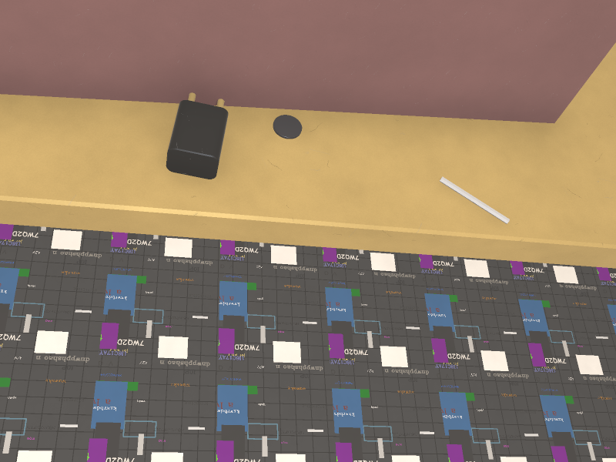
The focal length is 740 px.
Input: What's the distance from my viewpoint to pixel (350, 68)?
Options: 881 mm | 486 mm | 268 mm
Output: 486 mm
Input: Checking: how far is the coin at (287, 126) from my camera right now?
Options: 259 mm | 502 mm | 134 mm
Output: 502 mm
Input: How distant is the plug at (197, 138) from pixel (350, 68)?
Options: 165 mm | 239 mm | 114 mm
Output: 114 mm
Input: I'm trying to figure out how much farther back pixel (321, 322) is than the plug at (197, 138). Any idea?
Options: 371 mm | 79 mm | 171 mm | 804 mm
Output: 804 mm
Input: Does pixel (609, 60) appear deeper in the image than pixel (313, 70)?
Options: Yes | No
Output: Yes
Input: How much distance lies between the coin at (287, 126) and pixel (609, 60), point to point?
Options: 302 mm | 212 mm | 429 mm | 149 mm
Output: 302 mm
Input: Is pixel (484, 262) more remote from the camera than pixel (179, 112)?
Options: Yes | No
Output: Yes
